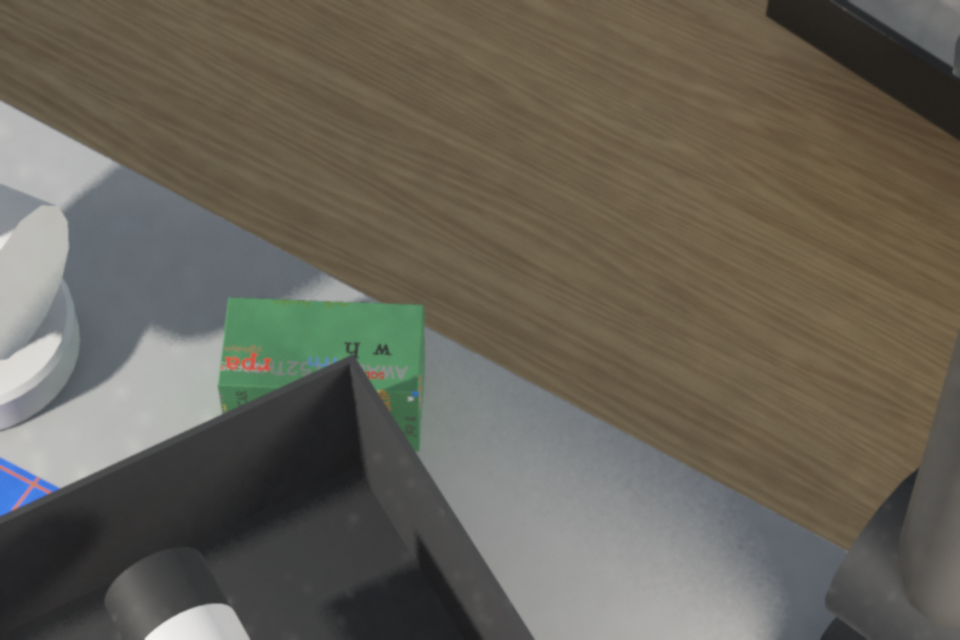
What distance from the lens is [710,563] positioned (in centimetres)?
138.9

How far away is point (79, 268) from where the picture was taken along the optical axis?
150.8 centimetres

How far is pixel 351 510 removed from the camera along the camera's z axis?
1404mm

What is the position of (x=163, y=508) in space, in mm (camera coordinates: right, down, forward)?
(-186, 111, 1341)

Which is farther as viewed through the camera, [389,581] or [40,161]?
[40,161]

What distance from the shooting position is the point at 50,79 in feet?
8.05

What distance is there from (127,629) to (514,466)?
293 mm

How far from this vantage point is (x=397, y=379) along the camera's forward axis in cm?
137.9

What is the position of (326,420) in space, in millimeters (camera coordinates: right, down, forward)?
(-91, 60, 1361)

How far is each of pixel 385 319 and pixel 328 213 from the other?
3.165 ft

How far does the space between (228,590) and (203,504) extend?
5.5 cm

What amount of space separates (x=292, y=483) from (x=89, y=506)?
146mm

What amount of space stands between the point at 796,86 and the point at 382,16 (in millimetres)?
458

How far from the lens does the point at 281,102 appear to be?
2440 millimetres

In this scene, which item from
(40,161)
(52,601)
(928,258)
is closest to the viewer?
(52,601)

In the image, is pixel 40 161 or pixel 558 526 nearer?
pixel 558 526

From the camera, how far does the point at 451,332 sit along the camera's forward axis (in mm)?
2276

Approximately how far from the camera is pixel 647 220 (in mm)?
2356

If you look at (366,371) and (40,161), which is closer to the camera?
(366,371)

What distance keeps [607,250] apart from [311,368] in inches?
38.74

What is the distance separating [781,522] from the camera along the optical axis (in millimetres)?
1406

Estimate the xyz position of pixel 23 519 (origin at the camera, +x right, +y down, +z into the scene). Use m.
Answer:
(-0.254, 0.111, 1.272)

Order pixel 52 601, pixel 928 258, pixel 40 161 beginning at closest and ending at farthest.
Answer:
1. pixel 52 601
2. pixel 40 161
3. pixel 928 258
